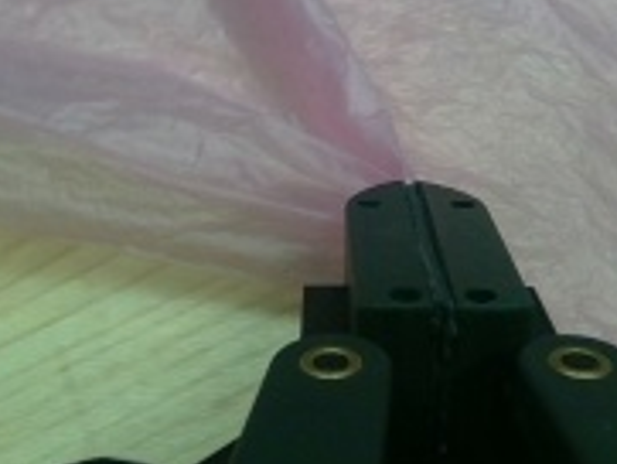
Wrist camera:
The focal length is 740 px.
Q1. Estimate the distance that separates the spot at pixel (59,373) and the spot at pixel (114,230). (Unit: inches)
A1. 1.1 inches.

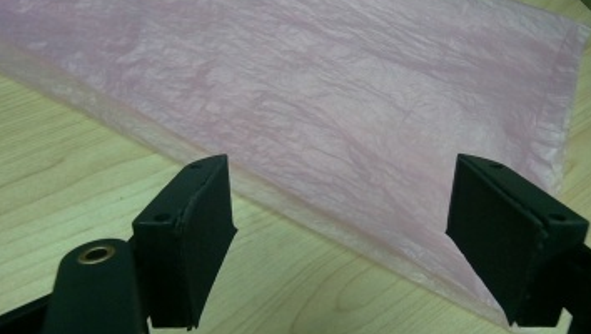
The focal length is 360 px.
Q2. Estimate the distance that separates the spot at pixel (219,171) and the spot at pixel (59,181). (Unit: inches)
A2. 4.9 inches.

